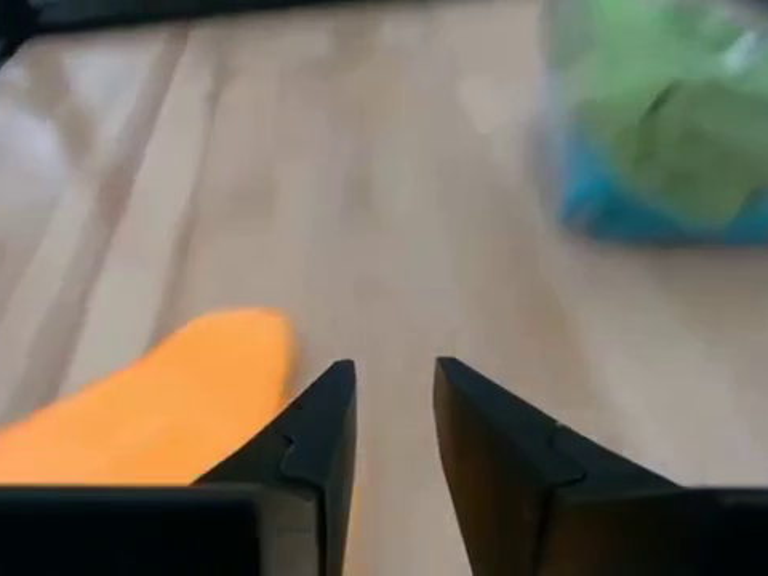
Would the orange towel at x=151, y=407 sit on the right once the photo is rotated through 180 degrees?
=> yes
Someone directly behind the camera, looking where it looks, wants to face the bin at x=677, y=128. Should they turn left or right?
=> right
